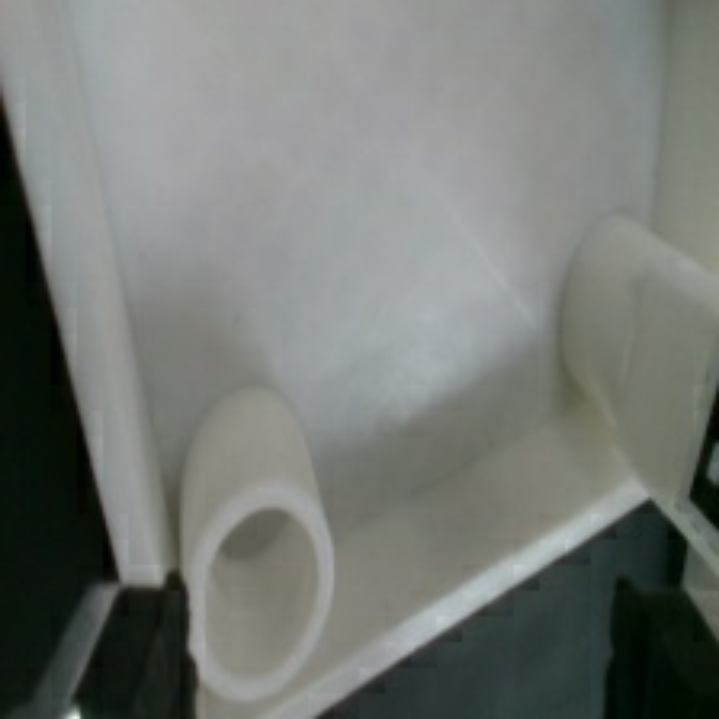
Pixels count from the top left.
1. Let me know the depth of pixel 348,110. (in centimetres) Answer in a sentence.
The photo places pixel 348,110 at a depth of 12.1 cm.
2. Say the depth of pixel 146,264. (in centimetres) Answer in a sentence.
Relative to the camera, pixel 146,264 sits at a depth of 11.4 cm.
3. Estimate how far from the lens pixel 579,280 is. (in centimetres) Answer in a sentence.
The camera sees pixel 579,280 at a depth of 15.3 cm.
